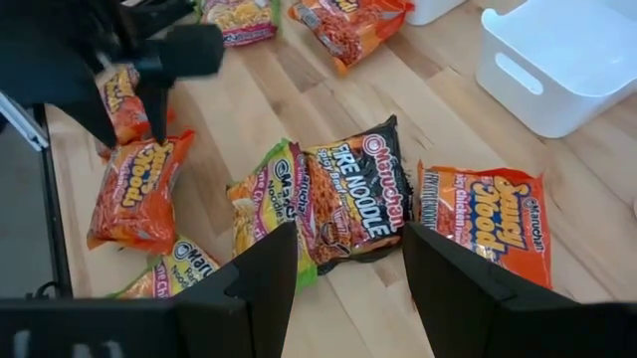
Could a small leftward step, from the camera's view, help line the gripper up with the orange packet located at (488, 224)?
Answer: no
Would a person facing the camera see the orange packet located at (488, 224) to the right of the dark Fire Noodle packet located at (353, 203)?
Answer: no
